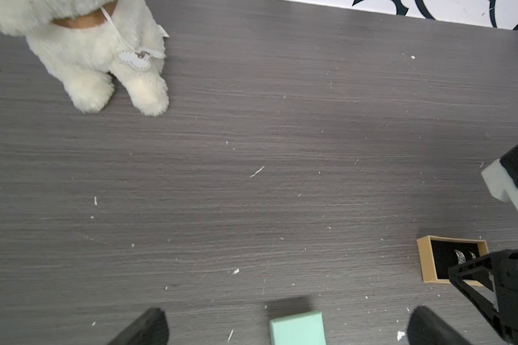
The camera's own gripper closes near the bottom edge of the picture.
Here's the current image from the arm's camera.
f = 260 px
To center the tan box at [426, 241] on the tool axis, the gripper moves 7 inches right and 5 inches down.
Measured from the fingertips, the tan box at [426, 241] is 11 inches away.
